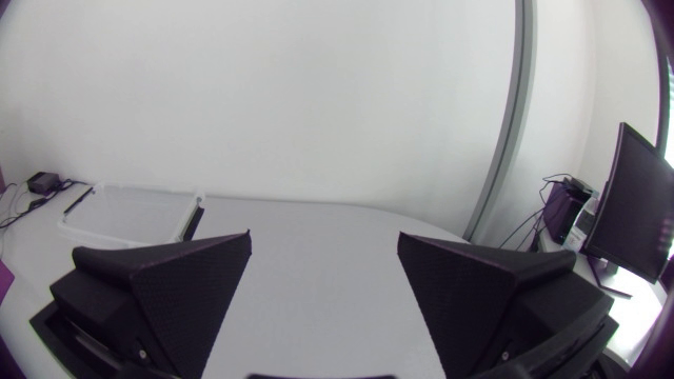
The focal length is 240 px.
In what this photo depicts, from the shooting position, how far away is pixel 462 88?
67.9 cm

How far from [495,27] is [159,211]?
4.255 ft

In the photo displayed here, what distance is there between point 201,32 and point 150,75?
21.0 cm

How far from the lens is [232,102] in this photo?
0.613 meters

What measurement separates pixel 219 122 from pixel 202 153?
0.112 metres

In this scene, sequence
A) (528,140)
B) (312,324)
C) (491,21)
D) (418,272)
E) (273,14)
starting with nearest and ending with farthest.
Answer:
(418,272)
(312,324)
(273,14)
(491,21)
(528,140)

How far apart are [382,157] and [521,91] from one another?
0.482m

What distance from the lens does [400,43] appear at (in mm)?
600

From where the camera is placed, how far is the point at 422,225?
0.700 m

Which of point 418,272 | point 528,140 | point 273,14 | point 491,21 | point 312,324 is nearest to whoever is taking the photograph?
point 418,272

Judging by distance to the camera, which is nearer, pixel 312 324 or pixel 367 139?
pixel 312 324

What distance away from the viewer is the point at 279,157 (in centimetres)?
70.1

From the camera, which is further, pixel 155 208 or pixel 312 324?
pixel 155 208

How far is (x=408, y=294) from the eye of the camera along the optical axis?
447mm

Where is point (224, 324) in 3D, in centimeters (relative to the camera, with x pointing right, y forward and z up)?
(-17.8, 33.0, -25.5)

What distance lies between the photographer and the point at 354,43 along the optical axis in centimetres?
58.9

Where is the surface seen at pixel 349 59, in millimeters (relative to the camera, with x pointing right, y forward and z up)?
(60, 608, 328)

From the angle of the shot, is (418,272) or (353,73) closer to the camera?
(418,272)

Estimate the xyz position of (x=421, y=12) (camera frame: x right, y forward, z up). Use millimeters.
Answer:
(286, 560, 503)

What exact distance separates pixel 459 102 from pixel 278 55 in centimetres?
59.9

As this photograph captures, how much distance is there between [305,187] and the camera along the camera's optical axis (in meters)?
0.754

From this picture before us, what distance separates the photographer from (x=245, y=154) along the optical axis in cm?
68.2

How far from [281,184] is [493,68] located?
86.4 centimetres
